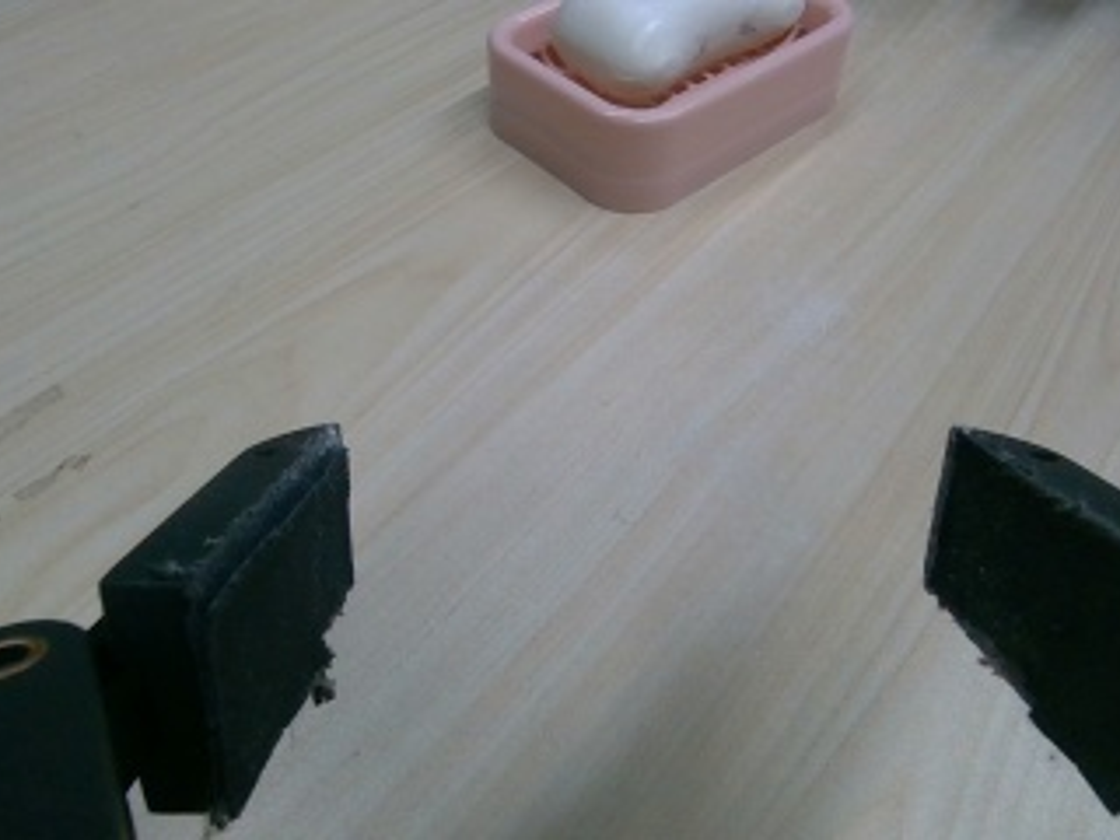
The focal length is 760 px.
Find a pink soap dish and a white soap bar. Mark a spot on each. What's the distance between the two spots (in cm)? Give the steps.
Pink soap dish: pixel (638, 155), depth: about 24.3 cm
White soap bar: pixel (631, 43), depth: about 24.1 cm
Gap across the image: about 3.5 cm
Depth gap = 24.3 - 24.1 = 0.2 cm
Straight-line distance = sqrt(gap across the image^2 + depth gap^2) = sqrt(3.5^2 + 0.2^2) = 3.5 cm
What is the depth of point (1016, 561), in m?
0.080
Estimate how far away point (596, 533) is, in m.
0.189
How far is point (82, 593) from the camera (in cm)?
17.7
